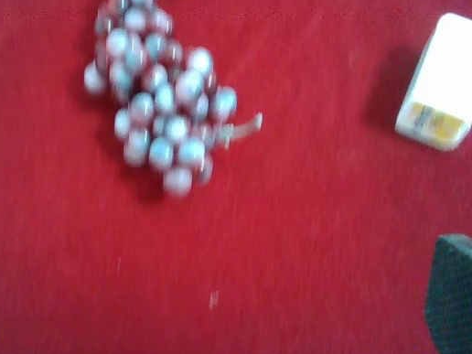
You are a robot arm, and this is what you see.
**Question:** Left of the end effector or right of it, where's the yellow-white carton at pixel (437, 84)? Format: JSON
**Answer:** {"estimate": "right"}

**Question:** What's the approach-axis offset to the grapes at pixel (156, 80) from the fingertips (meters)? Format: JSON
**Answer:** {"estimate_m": 0.27}

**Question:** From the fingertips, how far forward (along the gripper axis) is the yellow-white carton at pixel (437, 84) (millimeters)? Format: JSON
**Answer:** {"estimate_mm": 273}

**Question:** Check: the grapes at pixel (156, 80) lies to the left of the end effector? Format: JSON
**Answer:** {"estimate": true}

